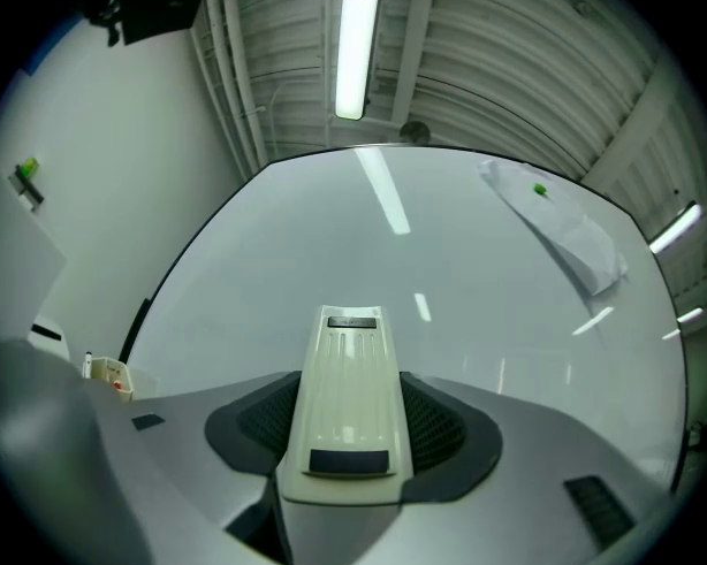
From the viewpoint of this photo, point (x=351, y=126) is one hundred fifteen centimetres away.
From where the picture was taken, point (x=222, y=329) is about nineteen centimetres away.
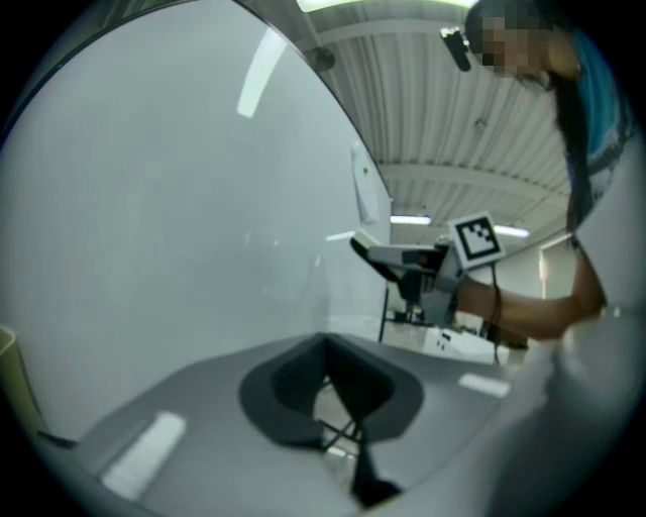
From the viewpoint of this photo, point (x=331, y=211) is thirty-seven centimetres away.
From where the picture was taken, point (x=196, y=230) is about fifteen centimetres away.
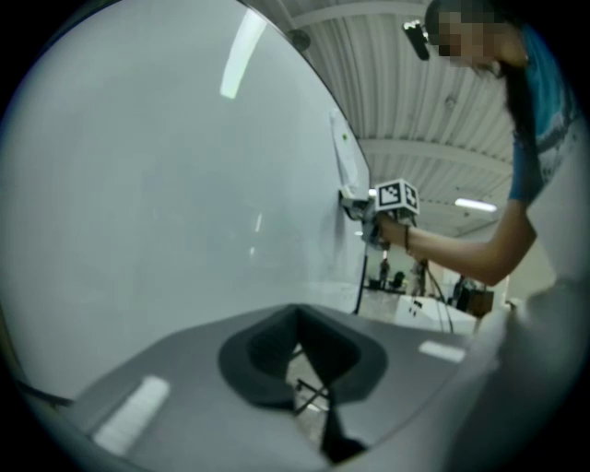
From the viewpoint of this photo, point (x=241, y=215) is nineteen centimetres away.
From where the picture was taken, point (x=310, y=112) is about thirty centimetres away.
